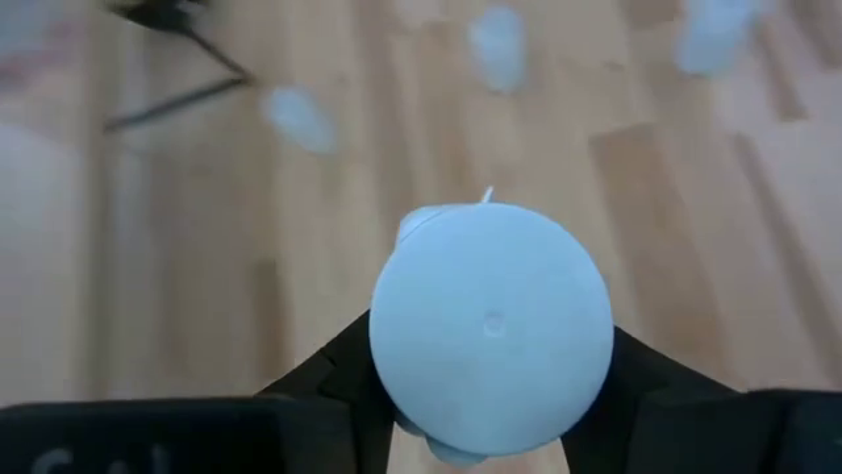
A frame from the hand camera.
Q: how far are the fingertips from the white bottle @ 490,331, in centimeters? 4.2 cm
